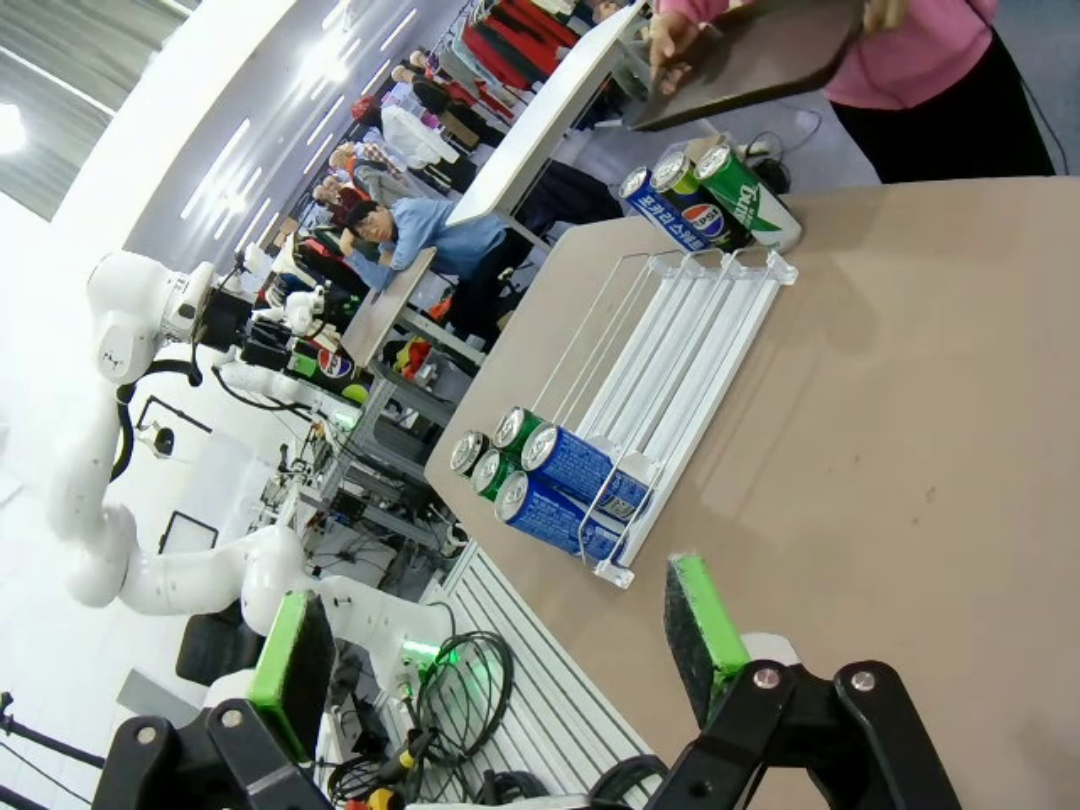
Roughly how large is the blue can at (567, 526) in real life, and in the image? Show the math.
True size: about 13.0 cm
Edges: (500, 489), (612, 551)
Apparent size = sqrt((612 - 500)^2 + (551 - 489)^2) = 128 px
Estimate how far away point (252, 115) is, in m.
4.189
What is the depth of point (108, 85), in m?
3.183
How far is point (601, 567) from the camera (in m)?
0.593
